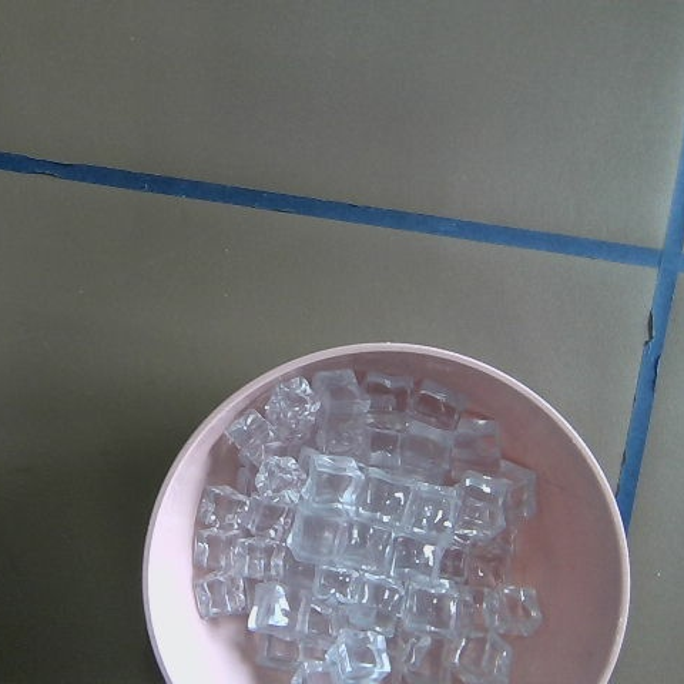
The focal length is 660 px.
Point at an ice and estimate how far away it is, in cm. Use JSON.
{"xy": [218, 592], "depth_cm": 32.5}
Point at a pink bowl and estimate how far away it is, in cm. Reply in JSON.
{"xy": [573, 555], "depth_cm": 30.0}
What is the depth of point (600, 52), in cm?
35.2
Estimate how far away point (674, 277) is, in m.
0.356
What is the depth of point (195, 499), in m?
0.323
